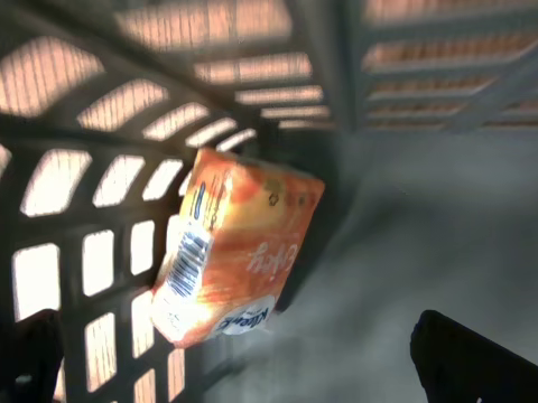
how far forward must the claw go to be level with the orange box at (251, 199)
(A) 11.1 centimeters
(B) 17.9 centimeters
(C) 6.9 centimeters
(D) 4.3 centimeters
D

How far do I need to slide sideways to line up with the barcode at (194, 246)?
Left 1.4 centimeters

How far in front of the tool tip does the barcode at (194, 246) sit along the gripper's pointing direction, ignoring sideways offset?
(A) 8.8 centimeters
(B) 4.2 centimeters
B

